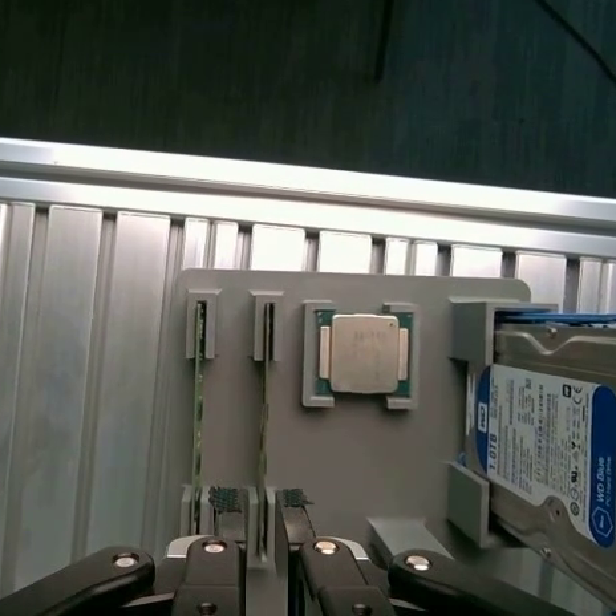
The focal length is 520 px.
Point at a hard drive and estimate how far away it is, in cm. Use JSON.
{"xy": [563, 437], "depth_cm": 21.2}
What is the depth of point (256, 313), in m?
0.28
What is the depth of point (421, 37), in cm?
120.8
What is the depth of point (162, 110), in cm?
116.7
